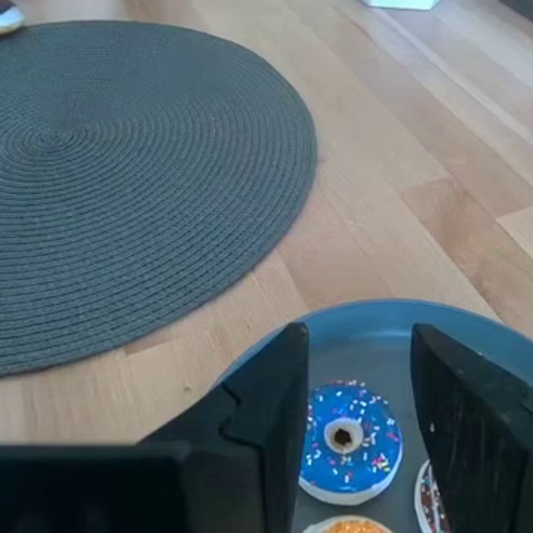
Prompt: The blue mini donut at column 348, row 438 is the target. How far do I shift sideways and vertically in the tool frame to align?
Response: Go 0.1 cm left and 7.9 cm down.

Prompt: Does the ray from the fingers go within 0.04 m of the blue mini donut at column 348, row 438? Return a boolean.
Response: false

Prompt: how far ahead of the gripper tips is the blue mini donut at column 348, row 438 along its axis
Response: That'd be 6.4 cm.

